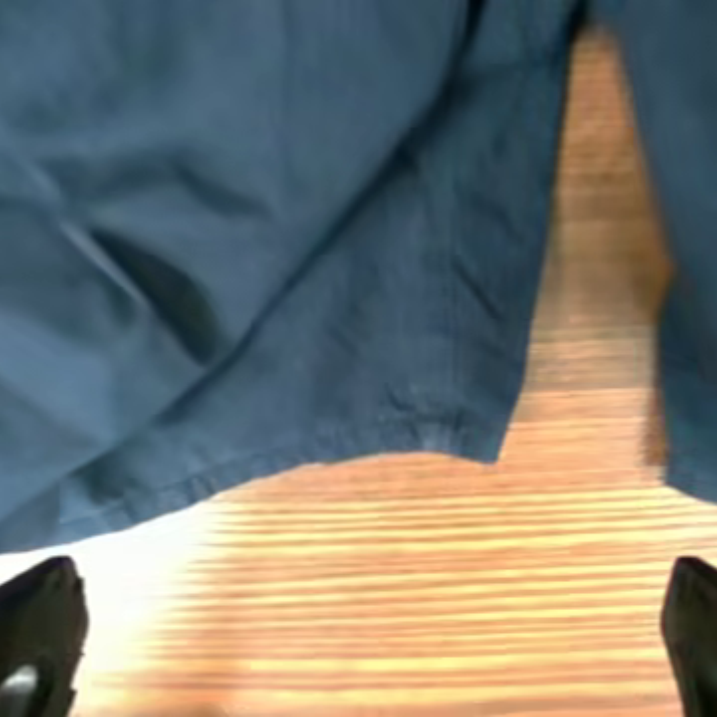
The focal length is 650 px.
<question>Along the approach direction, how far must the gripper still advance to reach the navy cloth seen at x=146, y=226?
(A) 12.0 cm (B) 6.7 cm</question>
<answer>(A) 12.0 cm</answer>
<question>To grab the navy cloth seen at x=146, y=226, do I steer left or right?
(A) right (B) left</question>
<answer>(B) left</answer>
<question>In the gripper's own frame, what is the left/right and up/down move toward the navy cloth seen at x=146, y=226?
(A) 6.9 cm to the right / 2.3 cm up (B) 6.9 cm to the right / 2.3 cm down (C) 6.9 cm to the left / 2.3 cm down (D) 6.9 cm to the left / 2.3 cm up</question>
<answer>(D) 6.9 cm to the left / 2.3 cm up</answer>
